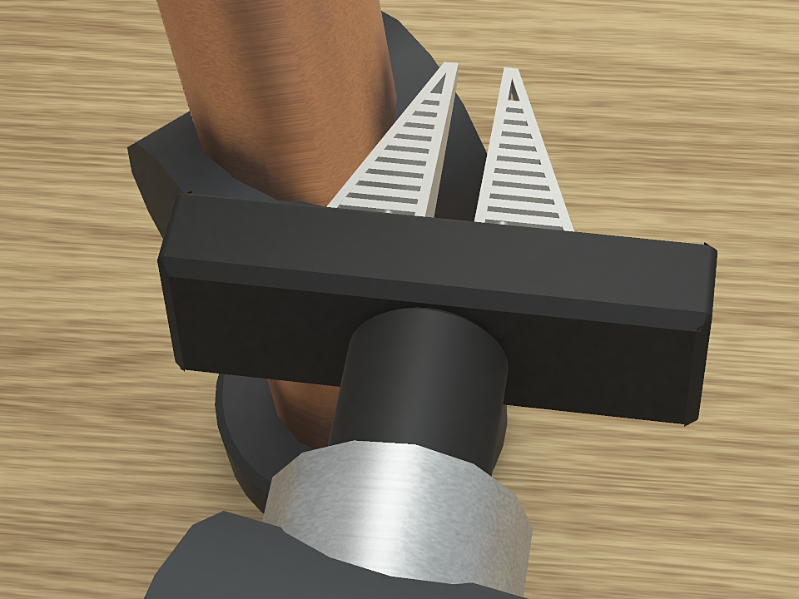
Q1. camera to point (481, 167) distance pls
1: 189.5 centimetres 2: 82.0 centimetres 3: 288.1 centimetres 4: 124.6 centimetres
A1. 2

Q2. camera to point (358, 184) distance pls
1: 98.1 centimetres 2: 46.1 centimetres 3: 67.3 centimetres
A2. 3

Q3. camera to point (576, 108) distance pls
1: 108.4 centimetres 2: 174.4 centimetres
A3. 1

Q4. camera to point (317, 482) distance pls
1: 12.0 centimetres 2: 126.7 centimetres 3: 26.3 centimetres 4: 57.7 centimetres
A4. 4

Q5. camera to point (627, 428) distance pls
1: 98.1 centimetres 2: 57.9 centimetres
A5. 1

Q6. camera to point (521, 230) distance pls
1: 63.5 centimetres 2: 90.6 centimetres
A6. 1

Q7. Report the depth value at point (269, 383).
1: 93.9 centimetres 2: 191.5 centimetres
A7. 1

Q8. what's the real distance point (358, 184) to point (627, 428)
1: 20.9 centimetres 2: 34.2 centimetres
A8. 2

